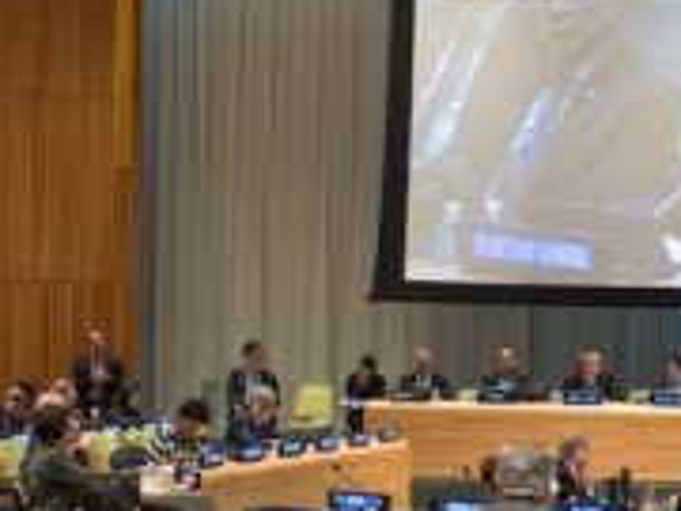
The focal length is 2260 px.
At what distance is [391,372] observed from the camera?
2540cm

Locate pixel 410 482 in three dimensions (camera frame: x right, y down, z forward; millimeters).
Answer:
(591, 1940, 19474)

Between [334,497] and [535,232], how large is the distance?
10.7 meters

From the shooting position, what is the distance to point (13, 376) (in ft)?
78.4

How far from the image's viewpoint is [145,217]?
2544 centimetres

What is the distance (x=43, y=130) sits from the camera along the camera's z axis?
24.1m

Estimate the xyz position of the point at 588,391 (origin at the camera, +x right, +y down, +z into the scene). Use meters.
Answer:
(2.24, 1.24, 20.56)

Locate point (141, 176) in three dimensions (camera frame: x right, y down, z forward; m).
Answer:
(-2.11, -0.85, 25.21)

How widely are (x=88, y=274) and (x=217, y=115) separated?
2.47 meters

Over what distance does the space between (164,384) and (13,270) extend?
2395 millimetres

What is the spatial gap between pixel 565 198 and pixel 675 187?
1.09 metres

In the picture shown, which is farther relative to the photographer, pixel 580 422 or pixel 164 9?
pixel 164 9

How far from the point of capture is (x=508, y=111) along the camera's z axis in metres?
22.5

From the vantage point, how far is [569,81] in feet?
73.6

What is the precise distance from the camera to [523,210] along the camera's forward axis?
73.3 ft

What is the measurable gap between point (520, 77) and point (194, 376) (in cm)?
544

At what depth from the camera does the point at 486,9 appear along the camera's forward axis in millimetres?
22534

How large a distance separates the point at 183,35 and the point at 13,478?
1229cm

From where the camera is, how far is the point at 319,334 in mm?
25304

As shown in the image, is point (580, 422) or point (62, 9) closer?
point (580, 422)
